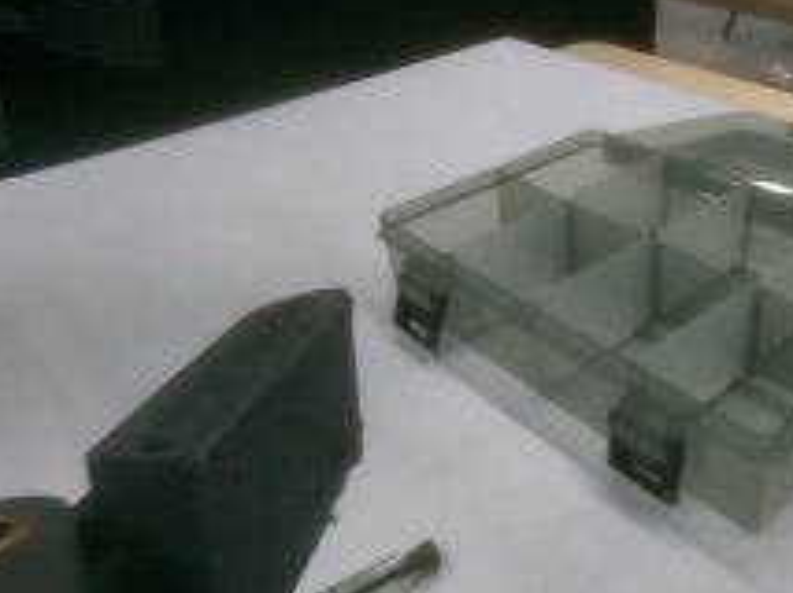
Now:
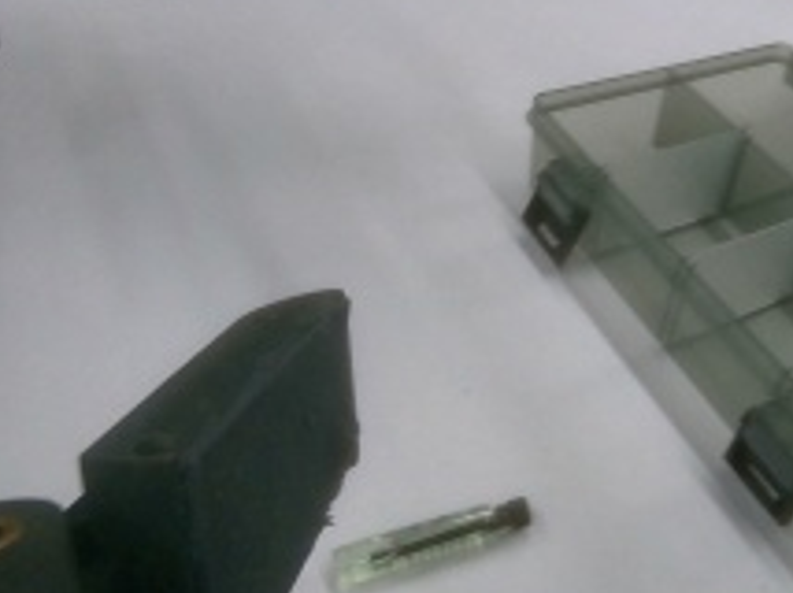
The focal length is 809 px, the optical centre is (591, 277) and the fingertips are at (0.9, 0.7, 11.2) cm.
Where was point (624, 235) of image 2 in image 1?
[484, 307]
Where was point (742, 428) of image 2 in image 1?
[612, 428]
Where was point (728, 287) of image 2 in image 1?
[575, 317]
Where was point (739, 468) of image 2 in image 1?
[622, 468]
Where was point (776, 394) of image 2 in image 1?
[630, 387]
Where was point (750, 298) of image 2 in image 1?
[605, 329]
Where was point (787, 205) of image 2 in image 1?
[619, 249]
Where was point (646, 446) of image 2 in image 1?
[538, 476]
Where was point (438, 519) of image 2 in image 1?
[354, 576]
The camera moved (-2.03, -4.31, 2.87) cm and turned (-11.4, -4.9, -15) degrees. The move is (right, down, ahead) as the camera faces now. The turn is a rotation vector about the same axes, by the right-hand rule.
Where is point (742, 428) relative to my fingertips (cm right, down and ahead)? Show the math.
Match in image 1: (612, 428)
Lens distortion: small
With the camera's turn undone = (612, 428) rotated by (11.4, 4.9, 15) degrees = (661, 277)
Parallax in y = 277 - 428 = -151 px
Pixels from centre = 277 - 277 = 0 px
Depth = (focal length * move down - pixels from centre * move ahead) / parallax = (809 * (-4.31) - 0 * 2.87) / (-151) = (-3486.79 - 0) / (-151) = -3486.79 / (-151) = 23.1 cm
Right of the camera = (x - centre x) * depth / focal length = (742 - 591) * 23.1 / 809 = 4.3 cm
Down from the camera = (y - centre y) * depth / focal length = (428 - 277) * 23.1 / 809 = 4.3 cm
From the fingertips = (right, down, depth) - fingertips = (4.3, 4.3, 23.1) - (0.9, 0.7, 11.2) = (3.4, 3.6, 11.9) cm
Is that point where the fingertips would close? no
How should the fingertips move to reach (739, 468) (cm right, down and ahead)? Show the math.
Match in image 1: (622, 468)
Lens distortion: small
With the camera's turn undone = (622, 468) rotated by (11.4, 4.9, 15) degrees = (661, 316)
Parallax in y = 316 - 468 = -152 px
Pixels from centre = 316 - 277 = 39 px
Depth = (focal length * move down - pixels from centre * move ahead) / parallax = (809 * (-4.31) - 39 * 2.87) / (-152) = (-3486.79 - 111.93) / (-152) = -3598.72 / (-152) = 23.7 cm
Right of the camera = (x - centre x) * depth / focal length = (739 - 591) * 23.7 / 809 = 4.3 cm
Down from the camera = (y - centre y) * depth / focal length = (468 - 277) * 23.7 / 809 = 5.6 cm
From the fingertips = (right, down, depth) - fingertips = (4.3, 5.6, 23.7) - (0.9, 0.7, 11.2) = (3.4, 4.9, 12.5) cm
Is that point where the fingertips would close? no
